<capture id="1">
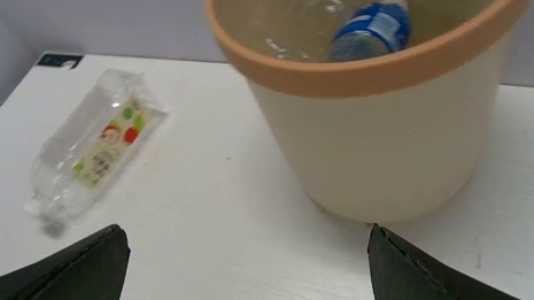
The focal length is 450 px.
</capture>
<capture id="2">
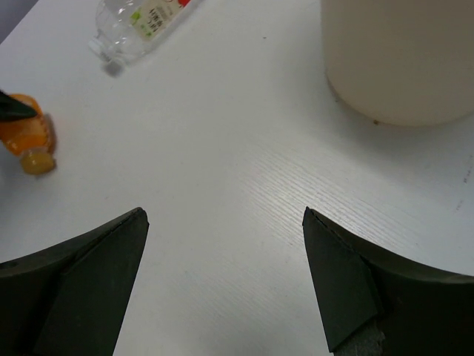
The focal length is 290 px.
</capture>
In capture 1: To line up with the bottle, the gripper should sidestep right.
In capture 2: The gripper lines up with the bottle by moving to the left.
